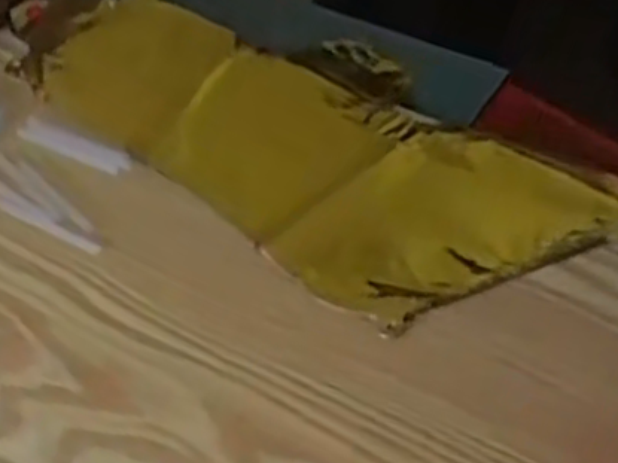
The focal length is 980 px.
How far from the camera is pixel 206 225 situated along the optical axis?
22.94 inches

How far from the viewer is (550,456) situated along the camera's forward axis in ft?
1.587

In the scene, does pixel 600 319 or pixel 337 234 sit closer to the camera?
pixel 600 319

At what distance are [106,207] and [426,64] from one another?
331 millimetres

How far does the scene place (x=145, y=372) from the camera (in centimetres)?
51.3

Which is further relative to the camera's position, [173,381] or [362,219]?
[362,219]

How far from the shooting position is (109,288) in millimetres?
552

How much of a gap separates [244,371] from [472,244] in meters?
0.178

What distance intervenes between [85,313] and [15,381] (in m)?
0.056

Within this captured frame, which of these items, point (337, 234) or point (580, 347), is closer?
point (580, 347)

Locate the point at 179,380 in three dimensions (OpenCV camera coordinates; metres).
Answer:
(-0.068, 0.078, 0.510)

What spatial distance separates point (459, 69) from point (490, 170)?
0.203 metres

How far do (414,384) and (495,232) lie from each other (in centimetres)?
14.1

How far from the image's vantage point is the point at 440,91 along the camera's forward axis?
0.832 meters

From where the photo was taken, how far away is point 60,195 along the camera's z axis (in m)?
0.605

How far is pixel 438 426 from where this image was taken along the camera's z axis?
49.1cm

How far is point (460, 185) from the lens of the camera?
23.93 inches

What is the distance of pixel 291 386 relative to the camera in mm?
507

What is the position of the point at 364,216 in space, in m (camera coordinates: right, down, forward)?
(0.034, -0.009, 0.612)

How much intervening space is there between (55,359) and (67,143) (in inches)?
7.12

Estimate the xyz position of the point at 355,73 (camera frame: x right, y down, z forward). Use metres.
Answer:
(0.033, -0.114, 0.717)
